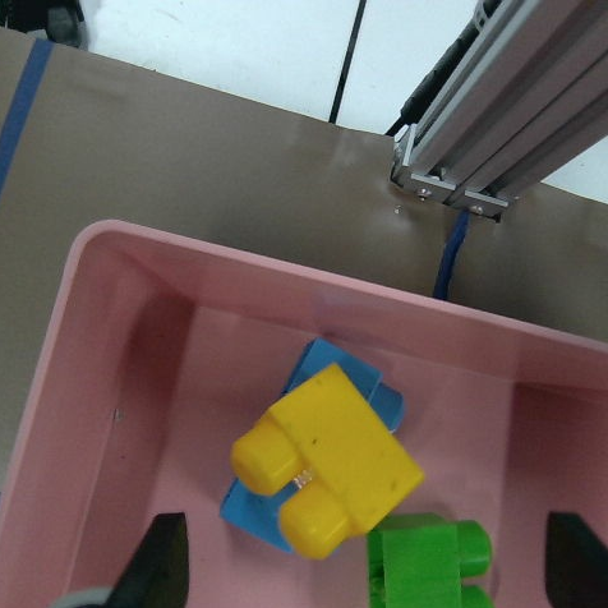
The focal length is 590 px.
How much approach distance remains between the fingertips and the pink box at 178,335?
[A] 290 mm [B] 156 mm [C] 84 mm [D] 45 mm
B
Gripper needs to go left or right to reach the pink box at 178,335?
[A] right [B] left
B
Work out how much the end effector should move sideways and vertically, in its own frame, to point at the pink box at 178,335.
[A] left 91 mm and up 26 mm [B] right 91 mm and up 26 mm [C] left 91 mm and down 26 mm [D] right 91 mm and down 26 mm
A
